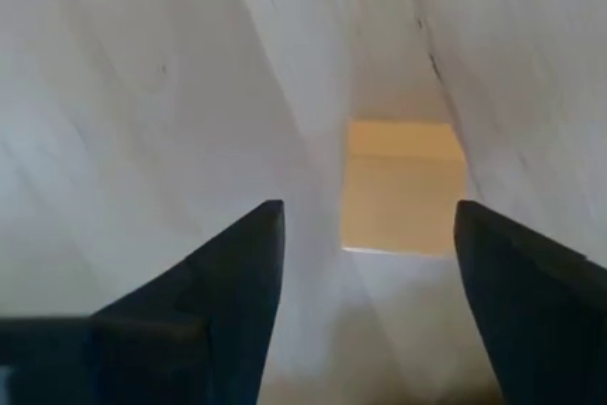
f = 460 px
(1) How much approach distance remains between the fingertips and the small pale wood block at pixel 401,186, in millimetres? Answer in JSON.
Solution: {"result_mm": 23}
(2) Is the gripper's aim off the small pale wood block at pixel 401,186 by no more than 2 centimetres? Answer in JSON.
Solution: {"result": true}
